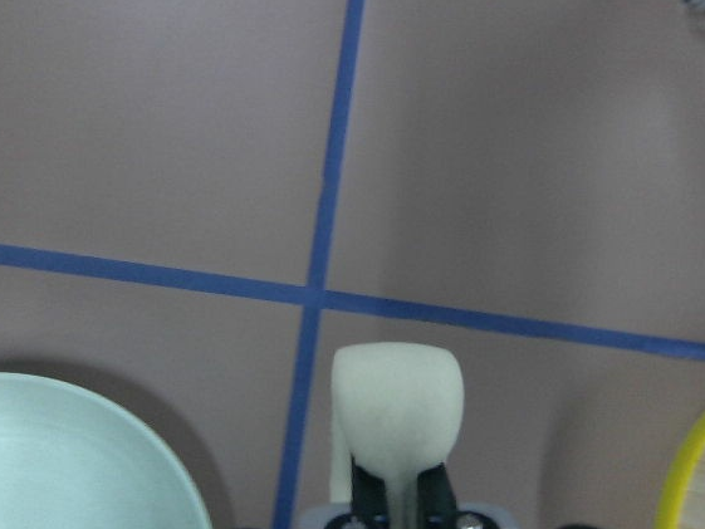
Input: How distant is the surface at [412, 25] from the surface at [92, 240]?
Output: 215 millimeters
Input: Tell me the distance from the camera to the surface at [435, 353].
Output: 162 millimeters
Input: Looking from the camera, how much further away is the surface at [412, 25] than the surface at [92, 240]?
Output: 55 millimeters
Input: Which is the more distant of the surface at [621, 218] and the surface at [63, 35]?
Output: the surface at [621, 218]
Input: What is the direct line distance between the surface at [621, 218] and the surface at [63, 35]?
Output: 329 millimeters
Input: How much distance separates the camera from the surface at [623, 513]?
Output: 327 millimeters
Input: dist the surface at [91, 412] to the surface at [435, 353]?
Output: 176 millimeters
